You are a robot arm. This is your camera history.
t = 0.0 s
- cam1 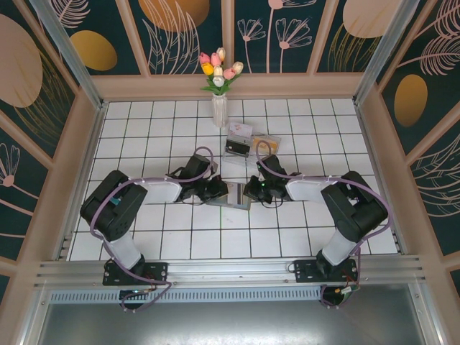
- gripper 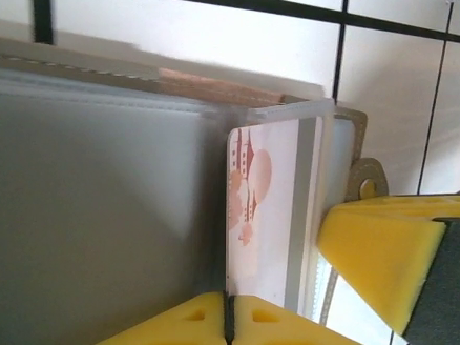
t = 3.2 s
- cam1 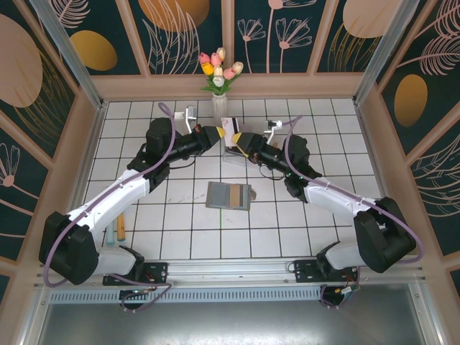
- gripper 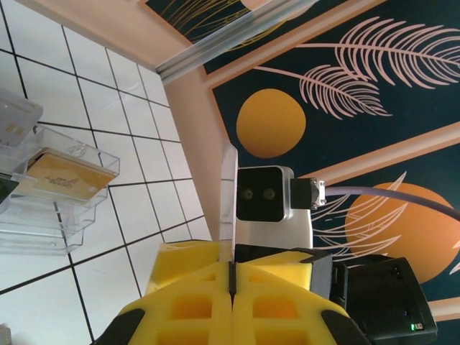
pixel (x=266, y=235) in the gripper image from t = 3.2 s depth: 21.1 centimeters
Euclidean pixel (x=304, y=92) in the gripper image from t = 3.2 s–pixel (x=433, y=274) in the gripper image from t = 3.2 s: 50.1 centimeters
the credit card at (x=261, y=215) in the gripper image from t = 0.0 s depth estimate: 11.3 centimeters
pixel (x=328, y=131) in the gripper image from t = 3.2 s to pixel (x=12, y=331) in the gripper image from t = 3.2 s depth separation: 40.1 centimeters
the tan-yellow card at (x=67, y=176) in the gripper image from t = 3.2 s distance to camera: 30.5 centimeters
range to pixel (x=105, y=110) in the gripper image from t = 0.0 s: 8.0 centimeters
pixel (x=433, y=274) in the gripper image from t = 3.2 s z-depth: 61.4 centimeters
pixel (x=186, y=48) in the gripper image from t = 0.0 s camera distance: 9.5 centimeters
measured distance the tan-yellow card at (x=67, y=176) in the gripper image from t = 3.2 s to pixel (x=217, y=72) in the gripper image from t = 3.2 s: 57.2 centimeters
